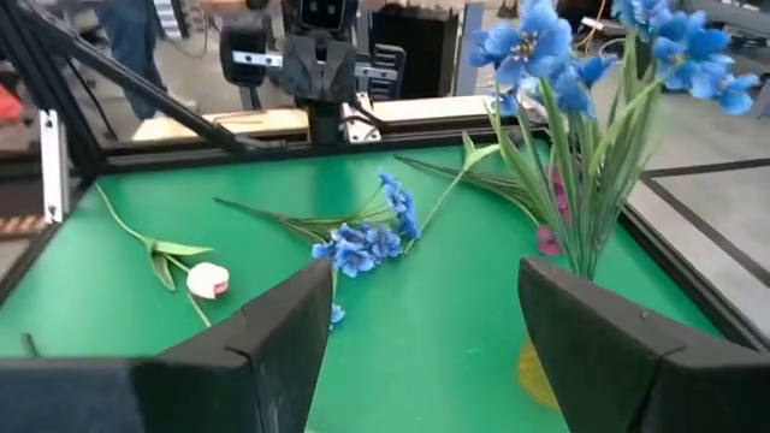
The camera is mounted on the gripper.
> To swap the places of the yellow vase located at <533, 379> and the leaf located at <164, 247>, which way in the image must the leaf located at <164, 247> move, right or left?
right
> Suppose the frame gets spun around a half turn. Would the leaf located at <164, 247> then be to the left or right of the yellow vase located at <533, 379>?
right
